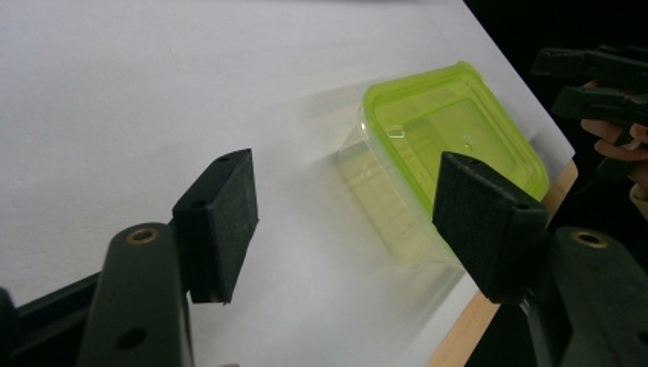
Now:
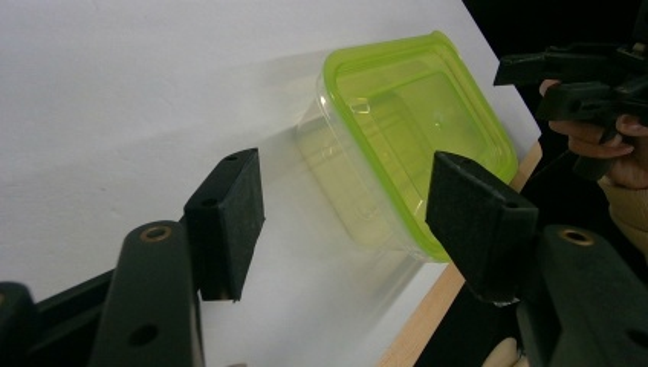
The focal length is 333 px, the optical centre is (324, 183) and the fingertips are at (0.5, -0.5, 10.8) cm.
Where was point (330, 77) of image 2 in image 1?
[369, 106]
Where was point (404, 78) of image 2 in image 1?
[433, 105]
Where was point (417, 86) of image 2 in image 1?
[446, 112]
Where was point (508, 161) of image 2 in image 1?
[539, 178]
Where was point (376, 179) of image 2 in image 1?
[414, 196]
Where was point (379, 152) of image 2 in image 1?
[415, 173]
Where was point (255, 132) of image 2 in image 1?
[300, 158]
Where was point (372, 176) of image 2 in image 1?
[410, 192]
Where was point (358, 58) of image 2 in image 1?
[393, 90]
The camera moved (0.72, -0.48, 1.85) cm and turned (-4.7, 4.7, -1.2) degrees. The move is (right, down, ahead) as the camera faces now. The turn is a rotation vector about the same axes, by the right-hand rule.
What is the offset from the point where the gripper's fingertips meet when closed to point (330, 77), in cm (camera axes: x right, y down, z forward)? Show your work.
In image 1: (369, 106)
Lens distortion: small
With the camera's turn undone = (369, 106) rotated by (4.7, -4.7, 1.2) degrees = (344, 78)
Disparity in x = 344 - 330 = 14 px
Pixels from centre = 344 - 324 = 20 px
Depth = (focal length * move right - pixels from centre * move ahead) / disparity = (333 * 0.72 - 20 * 1.85) / 14 = (239.76 - 37) / 14 = 202.76 / 14 = 14.5 cm
Right of the camera = (x - centre x) * depth / focal length = (330 - 324) * 14.5 / 333 = 0.3 cm
Down from the camera = (y - centre y) * depth / focal length = (77 - 183) * 14.5 / 333 = -4.6 cm
Offset = (right, down, depth) - fingertips = (0.3, -4.6, 14.5) - (0.5, -0.5, 10.8) = (-0.2, -4.1, 3.7) cm
Between the fingers? no
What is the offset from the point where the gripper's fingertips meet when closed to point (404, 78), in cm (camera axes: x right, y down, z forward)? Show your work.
In image 1: (433, 105)
Lens distortion: small
With the camera's turn undone = (433, 105) rotated by (4.7, -4.7, 1.2) degrees = (407, 80)
Disparity in x = 407 - 404 = 3 px, too small to triangulate
Estimated depth ≈ 19.1 cm
Right of the camera = (x - centre x) * depth / focal length = (404 - 324) * 19.1 / 333 = 4.6 cm
Down from the camera = (y - centre y) * depth / focal length = (78 - 183) * 19.1 / 333 = -6.0 cm
Offset = (right, down, depth) - fingertips = (4.6, -6.0, 19.1) - (0.5, -0.5, 10.8) = (4.1, -5.5, 8.3) cm
Between the fingers? no
